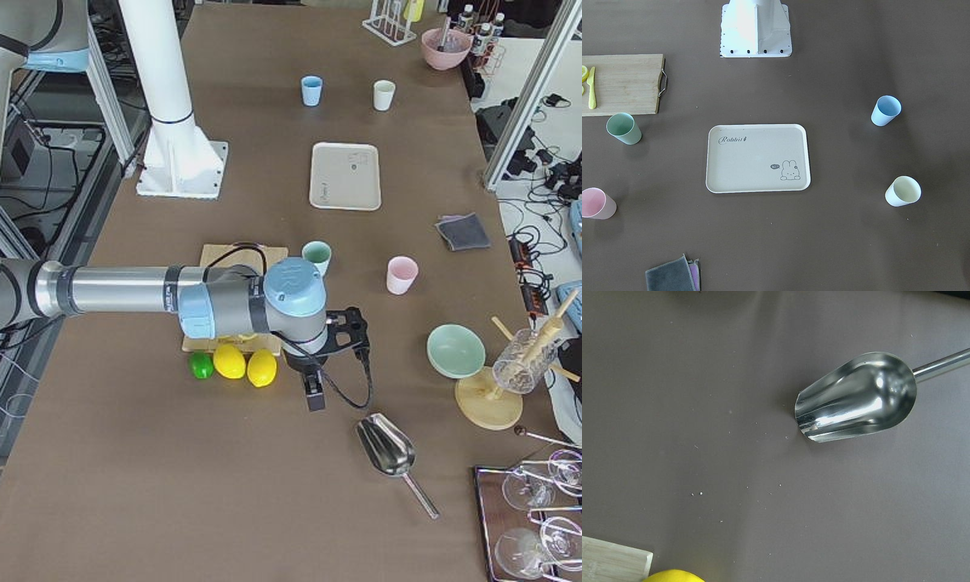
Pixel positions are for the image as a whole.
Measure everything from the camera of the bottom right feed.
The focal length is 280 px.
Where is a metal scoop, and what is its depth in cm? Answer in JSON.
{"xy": [858, 397], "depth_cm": 34.6}
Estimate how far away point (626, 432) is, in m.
0.367
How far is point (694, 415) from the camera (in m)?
0.370
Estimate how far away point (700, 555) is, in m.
0.353
